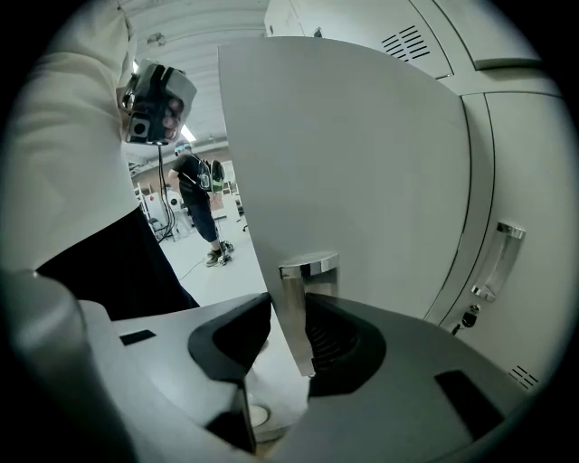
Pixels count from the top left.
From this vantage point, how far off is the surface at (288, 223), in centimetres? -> 9.3
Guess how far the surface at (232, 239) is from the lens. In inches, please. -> 98.0
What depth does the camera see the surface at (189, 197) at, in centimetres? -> 133.8
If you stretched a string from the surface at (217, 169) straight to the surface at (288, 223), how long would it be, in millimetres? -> 1720
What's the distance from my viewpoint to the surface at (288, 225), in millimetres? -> 93
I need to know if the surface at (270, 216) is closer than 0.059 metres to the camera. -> no
